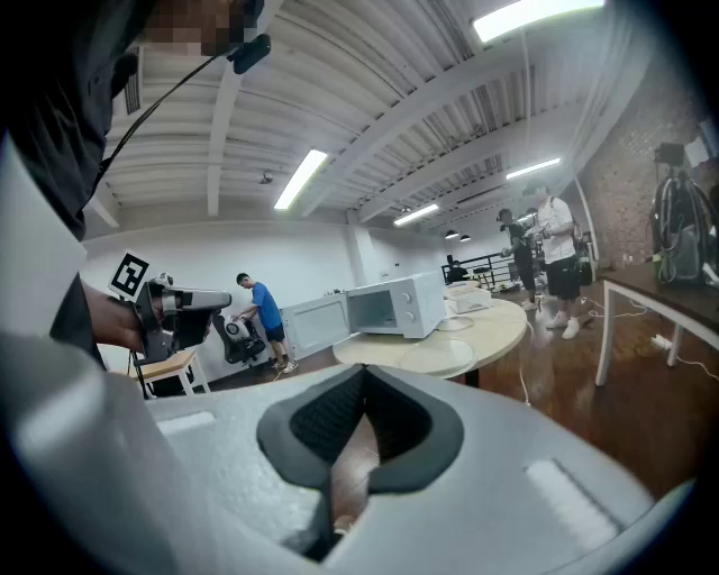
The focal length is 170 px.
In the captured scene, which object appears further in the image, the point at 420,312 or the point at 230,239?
the point at 230,239

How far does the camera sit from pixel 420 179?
2734mm

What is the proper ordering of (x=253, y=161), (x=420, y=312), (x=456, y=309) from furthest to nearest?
1. (x=253, y=161)
2. (x=456, y=309)
3. (x=420, y=312)

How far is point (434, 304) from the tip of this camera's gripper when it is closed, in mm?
648

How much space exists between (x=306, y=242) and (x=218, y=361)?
254.3 cm

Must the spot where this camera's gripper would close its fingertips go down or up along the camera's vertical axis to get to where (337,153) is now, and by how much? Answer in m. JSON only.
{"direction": "up", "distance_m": 1.848}

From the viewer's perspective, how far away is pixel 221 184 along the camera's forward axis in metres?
1.817

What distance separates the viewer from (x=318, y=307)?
76.0cm

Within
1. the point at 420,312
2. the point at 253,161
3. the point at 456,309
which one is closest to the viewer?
the point at 420,312

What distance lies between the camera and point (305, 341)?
2.270 feet

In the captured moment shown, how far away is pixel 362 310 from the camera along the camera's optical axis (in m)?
0.904

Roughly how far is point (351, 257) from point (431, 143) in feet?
8.942

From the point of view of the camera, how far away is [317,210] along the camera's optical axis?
334.8cm

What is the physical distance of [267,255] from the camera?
2664mm

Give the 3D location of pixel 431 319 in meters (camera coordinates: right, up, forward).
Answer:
(0.272, -0.148, 0.644)

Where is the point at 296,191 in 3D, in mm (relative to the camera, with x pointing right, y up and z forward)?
(-816, 1090, 1794)

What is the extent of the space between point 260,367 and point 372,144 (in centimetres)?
347.1

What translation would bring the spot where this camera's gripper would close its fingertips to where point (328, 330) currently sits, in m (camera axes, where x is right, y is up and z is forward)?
(-0.163, -0.176, 0.670)

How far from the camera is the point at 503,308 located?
663mm

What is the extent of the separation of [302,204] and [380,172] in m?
1.525

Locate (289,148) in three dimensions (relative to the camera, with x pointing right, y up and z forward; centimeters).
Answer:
(-92.9, 165.9, 166.5)

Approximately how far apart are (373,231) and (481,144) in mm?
3105

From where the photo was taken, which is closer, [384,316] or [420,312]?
[420,312]

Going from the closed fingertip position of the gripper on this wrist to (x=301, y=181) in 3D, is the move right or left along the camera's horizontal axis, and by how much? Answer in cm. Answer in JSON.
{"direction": "left", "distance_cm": 68.4}

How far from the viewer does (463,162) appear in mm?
2149

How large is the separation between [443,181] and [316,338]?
13.216ft

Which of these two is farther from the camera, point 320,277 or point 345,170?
point 320,277
